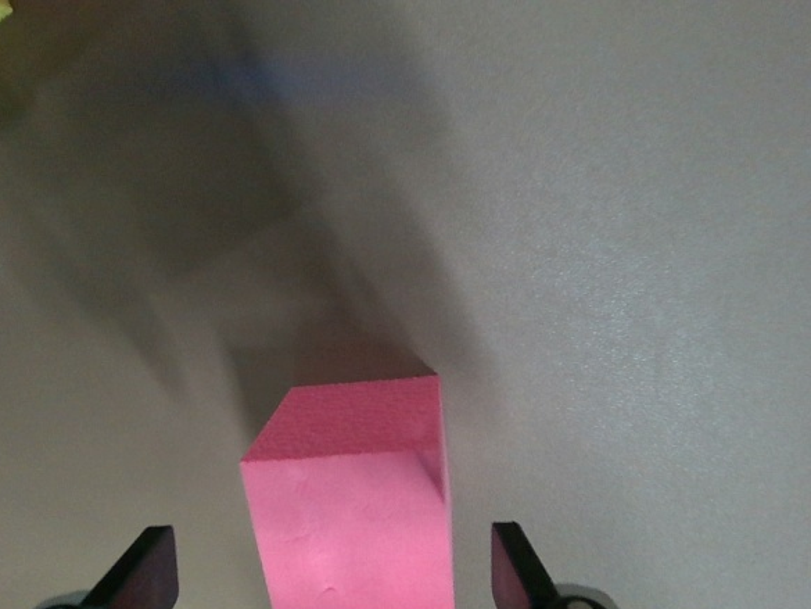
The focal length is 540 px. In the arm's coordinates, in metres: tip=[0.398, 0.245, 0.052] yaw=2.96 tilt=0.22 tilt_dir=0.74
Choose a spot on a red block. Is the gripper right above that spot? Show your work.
Red block: at (355, 516)
Spot straight below the gripper: (335, 530)
Gap right in the image ~ 0.007 m
Gap up in the image ~ 0.007 m
Image right, in the arm's axes = (cos(yaw), sin(yaw)) = (cos(2.96), sin(2.96)) = (-0.984, 0.181)
Image up, in the arm's axes = (-sin(yaw), cos(yaw)) = (-0.181, -0.984)
Move = gap right * image right + gap up * image up = 0.007 * (-0.984, 0.181) + 0.007 * (-0.181, -0.984) = (-0.008, -0.006) m
New position = tip + move = (0.398, 0.245) + (-0.008, -0.006) = (0.390, 0.239) m
Distance to move = sqrt((-0.008)**2 + (-0.006)**2) = 0.010 m
Lined up (within 0.02 m)? 0.010 < 0.02, so yes
